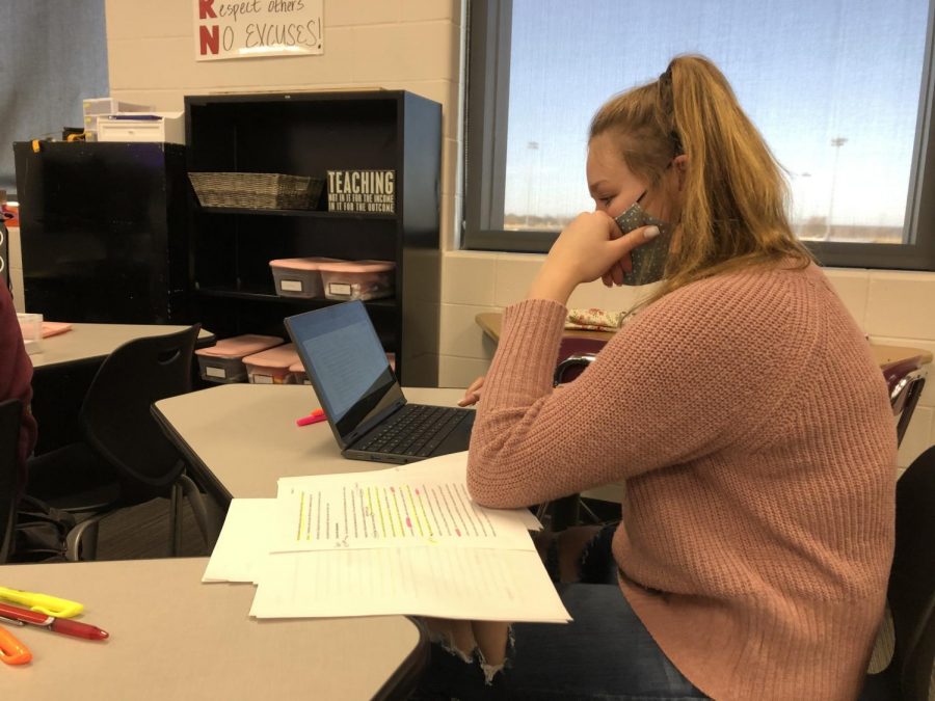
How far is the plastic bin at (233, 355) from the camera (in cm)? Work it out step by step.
Opposite edges: (196, 359), (284, 341)
True span: about 34.1 cm
Span in pixels = sqrt((284 - 196)^2 + (359 - 341)^2) = 90 px
Focal length: about 750 px
Distance from the camera = focal length * true span / span in pixels = 750 * 34.1 / 90 = 284.2 cm
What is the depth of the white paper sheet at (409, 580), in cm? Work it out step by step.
Opposite edges: (259, 580), (553, 584)
True span: about 29.6 cm
Span in pixels = sqrt((553 - 259)^2 + (584 - 580)^2) = 294 px
Distance from the camera = focal length * true span / span in pixels = 750 * 29.6 / 294 = 75.5 cm
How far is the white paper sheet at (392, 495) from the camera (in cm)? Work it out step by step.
Opposite edges: (275, 525), (540, 523)
True span: about 32.7 cm
Span in pixels = sqrt((540 - 275)^2 + (525 - 523)^2) = 265 px
Distance from the camera = focal length * true span / span in pixels = 750 * 32.7 / 265 = 92.5 cm
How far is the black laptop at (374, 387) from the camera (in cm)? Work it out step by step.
Opposite edges: (347, 302), (418, 461)
True span: about 30.4 cm
Span in pixels = sqrt((418 - 347)^2 + (461 - 302)^2) = 174 px
Distance from the camera = focal length * true span / span in pixels = 750 * 30.4 / 174 = 131.0 cm
